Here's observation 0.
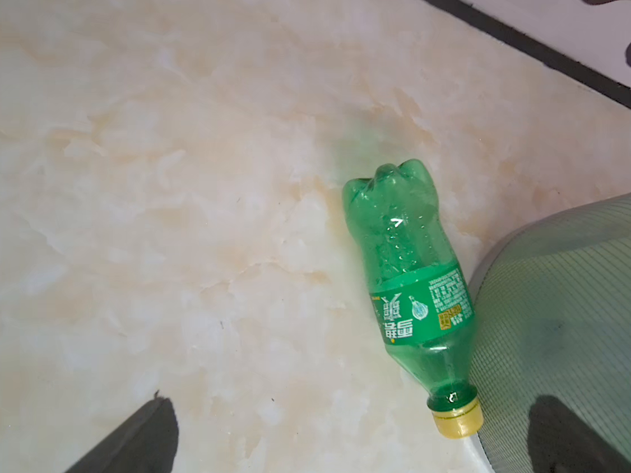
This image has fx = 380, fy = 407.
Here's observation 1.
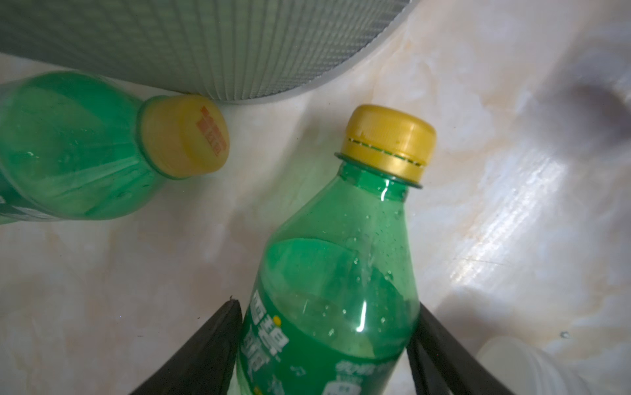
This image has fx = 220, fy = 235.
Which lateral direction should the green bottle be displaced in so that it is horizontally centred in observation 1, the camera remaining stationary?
Right.
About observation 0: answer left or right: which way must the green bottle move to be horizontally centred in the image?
Left.
